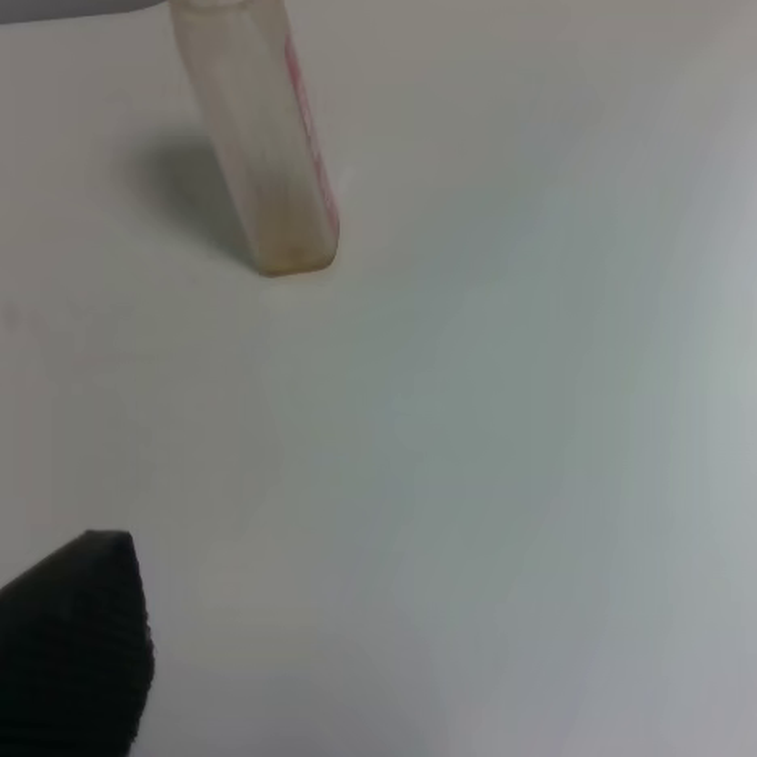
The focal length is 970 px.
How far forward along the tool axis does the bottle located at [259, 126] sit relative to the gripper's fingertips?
approx. 30.2 centimetres

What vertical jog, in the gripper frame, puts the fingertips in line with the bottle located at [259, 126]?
up 1.6 centimetres

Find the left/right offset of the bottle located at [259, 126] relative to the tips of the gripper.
left 10.5 centimetres

